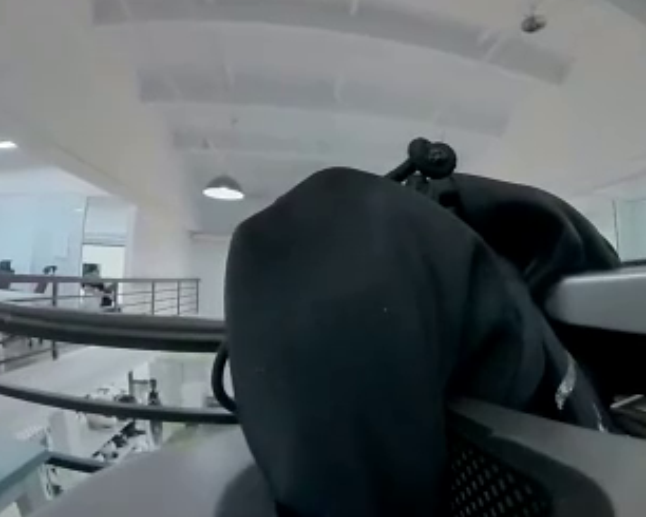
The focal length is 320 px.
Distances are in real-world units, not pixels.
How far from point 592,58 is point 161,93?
5.749m

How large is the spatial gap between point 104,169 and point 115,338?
4476 mm

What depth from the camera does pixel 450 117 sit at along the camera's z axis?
4343mm

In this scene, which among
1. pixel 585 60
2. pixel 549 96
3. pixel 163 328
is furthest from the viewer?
pixel 549 96

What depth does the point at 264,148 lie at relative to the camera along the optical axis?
5353 mm

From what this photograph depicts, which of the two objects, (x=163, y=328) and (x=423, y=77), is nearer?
(x=163, y=328)

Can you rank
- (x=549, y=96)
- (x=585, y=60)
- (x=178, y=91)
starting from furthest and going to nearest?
(x=178, y=91) > (x=549, y=96) > (x=585, y=60)

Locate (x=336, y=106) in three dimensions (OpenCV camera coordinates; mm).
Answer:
(134, -2185, 4333)

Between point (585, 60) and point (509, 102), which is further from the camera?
point (509, 102)

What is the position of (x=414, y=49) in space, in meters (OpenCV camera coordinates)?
(0.962, -2.419, 3.123)

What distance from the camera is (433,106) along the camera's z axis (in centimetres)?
417.6

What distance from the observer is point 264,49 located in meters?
3.443

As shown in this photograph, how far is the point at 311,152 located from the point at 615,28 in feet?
15.775

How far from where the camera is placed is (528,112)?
12.417 feet

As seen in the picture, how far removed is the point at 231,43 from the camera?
11.006 feet

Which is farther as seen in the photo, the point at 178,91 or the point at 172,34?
the point at 178,91

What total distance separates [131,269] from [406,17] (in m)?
5.666

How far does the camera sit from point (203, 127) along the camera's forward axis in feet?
16.315

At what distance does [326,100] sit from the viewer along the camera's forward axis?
430.3 cm

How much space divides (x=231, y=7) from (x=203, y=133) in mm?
2557

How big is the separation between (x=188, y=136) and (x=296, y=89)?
7.130ft

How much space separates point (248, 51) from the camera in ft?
11.440

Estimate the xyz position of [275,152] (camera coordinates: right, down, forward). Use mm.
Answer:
(-857, -1797, 5411)
